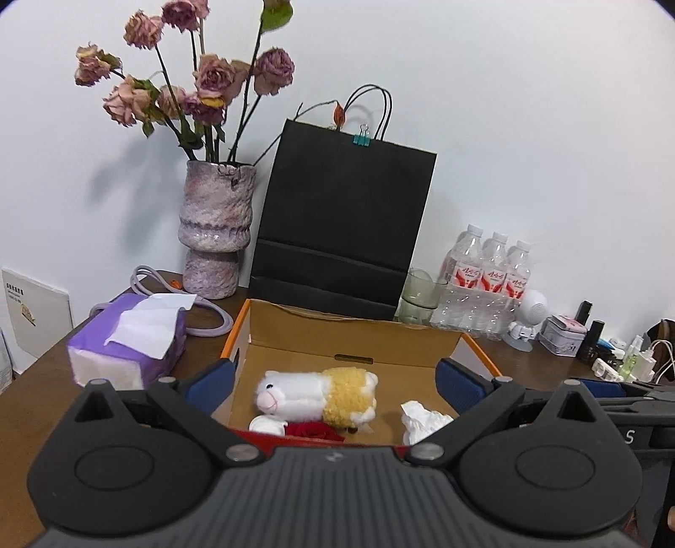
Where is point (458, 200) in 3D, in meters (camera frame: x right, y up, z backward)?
(0.245, 0.165, -0.581)

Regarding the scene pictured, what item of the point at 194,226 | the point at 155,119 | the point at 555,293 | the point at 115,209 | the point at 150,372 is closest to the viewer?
the point at 150,372

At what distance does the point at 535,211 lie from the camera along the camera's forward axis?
0.58 metres

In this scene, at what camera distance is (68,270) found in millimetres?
625

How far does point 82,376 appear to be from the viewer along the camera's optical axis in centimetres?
24.4

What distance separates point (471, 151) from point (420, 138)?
0.359 ft

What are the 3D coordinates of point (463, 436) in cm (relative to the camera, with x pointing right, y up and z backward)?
(3.1, -3.7, -6.4)

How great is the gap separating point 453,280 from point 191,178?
50.6 cm

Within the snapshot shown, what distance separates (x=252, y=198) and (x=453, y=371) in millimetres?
526

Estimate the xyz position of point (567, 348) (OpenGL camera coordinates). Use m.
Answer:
(0.569, -0.159, -0.611)

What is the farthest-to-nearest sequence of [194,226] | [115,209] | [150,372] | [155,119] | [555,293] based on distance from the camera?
[555,293] > [115,209] > [194,226] > [155,119] > [150,372]

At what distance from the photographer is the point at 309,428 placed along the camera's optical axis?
0.27 metres

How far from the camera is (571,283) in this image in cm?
63.8

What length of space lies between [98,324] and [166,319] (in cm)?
8.1

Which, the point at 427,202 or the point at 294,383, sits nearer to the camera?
the point at 294,383

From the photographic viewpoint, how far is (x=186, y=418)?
7.0cm

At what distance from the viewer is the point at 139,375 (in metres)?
0.25

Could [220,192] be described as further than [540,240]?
No

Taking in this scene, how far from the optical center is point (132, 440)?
0.177 ft

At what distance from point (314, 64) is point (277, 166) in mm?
239

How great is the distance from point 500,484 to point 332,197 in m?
0.47

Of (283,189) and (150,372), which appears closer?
(150,372)

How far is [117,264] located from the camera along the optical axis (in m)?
0.62
